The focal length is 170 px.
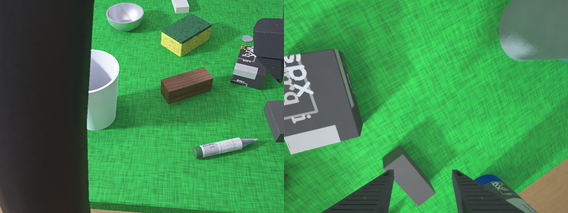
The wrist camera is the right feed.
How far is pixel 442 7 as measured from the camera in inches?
6.66

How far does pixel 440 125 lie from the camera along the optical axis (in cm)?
19.8

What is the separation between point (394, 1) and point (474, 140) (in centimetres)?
18.1

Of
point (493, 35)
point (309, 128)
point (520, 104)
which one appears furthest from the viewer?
point (520, 104)

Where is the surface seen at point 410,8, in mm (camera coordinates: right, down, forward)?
(-15, -95, 161)

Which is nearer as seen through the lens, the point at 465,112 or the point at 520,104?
the point at 465,112

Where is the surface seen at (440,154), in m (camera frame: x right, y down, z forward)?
(0.017, 0.059, 0.207)

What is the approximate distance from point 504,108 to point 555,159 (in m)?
0.139

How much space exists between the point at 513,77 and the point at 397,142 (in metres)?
0.164

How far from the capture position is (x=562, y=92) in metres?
0.241

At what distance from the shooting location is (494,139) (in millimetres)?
225

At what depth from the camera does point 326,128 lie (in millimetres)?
131

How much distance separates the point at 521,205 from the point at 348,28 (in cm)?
25.2

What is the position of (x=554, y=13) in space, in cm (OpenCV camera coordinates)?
(10.1, -7.3, 13.3)

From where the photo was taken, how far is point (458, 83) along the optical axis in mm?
193

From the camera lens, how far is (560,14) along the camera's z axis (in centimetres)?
12.9

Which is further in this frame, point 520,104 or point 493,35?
point 520,104

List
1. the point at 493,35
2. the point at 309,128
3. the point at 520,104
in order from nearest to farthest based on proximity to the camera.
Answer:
1. the point at 309,128
2. the point at 493,35
3. the point at 520,104

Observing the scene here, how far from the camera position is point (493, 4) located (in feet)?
0.602

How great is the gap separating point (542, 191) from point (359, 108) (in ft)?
6.333

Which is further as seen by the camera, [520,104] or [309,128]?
[520,104]

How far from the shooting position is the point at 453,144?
0.209 metres

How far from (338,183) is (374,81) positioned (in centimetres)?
11.7
